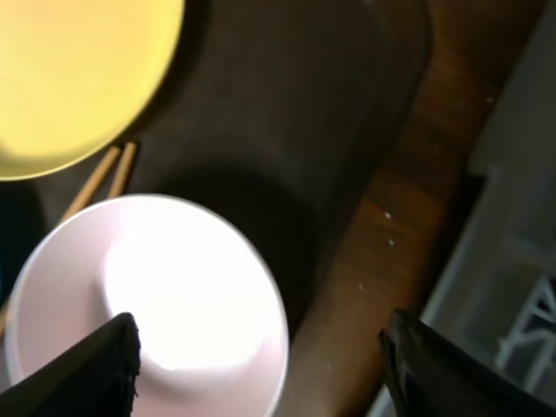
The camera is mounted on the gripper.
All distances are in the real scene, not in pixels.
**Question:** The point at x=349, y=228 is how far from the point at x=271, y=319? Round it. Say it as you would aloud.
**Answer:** Six centimetres

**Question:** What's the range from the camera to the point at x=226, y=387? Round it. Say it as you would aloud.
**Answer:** Eighteen centimetres

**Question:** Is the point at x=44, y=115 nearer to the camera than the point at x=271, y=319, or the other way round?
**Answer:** The point at x=271, y=319

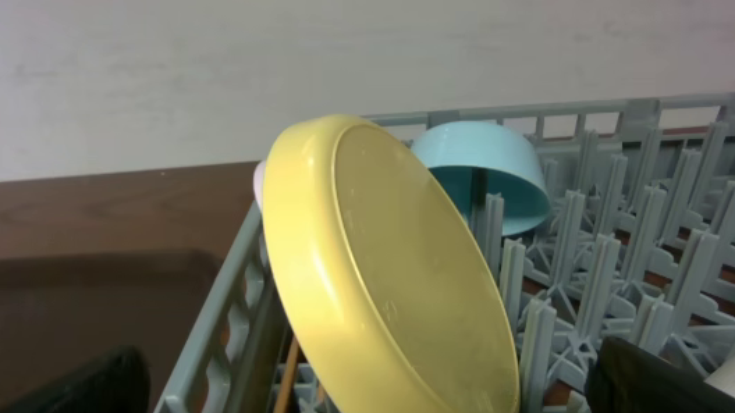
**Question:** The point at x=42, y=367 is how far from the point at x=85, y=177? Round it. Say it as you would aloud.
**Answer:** Thirty-seven centimetres

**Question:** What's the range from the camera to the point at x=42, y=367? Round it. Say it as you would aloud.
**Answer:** Thirty-two centimetres

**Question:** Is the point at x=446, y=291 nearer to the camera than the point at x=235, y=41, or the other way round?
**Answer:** The point at x=446, y=291

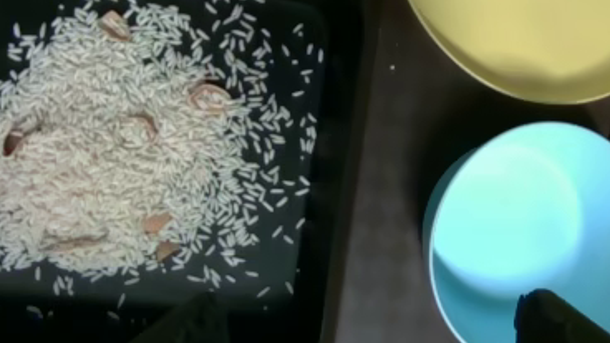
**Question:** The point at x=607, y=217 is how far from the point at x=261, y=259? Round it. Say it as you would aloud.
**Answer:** Eighteen centimetres

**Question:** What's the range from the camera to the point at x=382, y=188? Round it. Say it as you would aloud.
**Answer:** Twenty-eight centimetres

